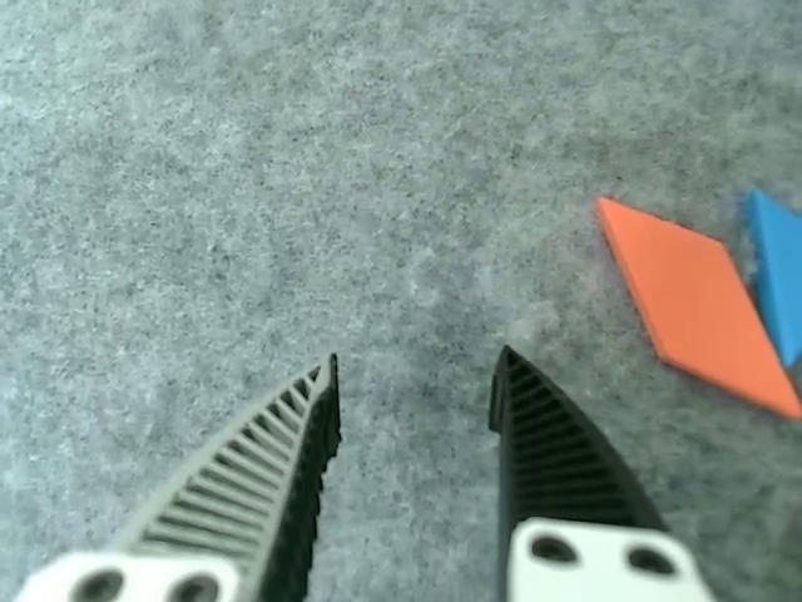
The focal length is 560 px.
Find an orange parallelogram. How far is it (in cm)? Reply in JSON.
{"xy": [706, 329], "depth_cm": 15.1}
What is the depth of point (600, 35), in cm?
18.1
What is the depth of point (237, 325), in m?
0.177
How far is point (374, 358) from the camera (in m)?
0.169
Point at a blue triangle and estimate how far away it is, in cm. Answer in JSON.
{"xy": [775, 226], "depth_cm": 15.3}
